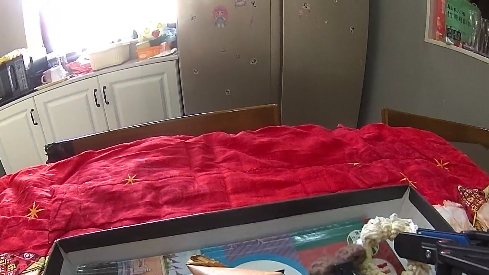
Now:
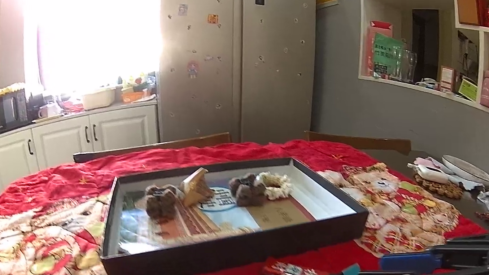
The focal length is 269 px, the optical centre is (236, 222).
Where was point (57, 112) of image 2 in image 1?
[62, 75]
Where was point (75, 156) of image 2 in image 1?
[50, 147]
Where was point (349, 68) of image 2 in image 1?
[413, 28]
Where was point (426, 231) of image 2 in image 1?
out of view
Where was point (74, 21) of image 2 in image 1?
out of view
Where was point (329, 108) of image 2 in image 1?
[386, 71]
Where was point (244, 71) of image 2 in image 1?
[285, 21]
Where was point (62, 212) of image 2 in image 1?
out of view
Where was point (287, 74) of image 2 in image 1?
[338, 27]
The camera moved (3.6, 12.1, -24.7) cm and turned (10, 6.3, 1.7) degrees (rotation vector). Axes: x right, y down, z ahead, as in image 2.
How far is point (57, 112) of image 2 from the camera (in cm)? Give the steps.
Same point in image 1: (62, 75)
Lens distortion: too large to triangulate
Depth by eye ~ 142.5 cm
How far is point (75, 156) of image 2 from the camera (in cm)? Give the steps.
Same point in image 1: (50, 147)
Lens distortion: too large to triangulate
Depth by eye ~ 63.0 cm
